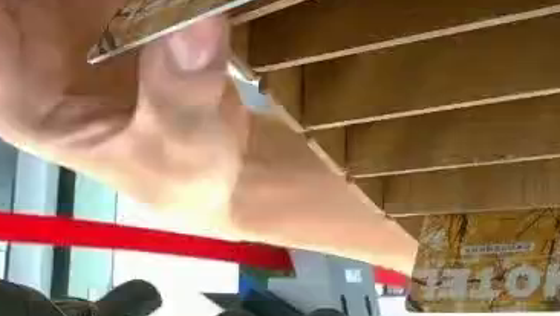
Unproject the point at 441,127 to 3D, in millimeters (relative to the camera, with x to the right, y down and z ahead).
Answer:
(44, -8, 187)

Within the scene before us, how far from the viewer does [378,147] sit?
19.7 cm

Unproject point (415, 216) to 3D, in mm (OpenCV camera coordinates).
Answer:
(43, 19, 217)

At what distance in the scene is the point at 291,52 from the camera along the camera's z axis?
0.159m

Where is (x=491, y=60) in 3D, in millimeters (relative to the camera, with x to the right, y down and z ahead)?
(48, -23, 156)

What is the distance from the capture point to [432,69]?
0.164 m

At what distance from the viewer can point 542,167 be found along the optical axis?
19.2cm

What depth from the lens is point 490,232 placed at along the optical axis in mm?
199

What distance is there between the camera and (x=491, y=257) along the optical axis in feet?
0.636

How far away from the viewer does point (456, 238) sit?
0.203 m

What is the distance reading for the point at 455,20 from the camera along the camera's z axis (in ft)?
0.445

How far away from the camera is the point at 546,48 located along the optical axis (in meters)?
0.150
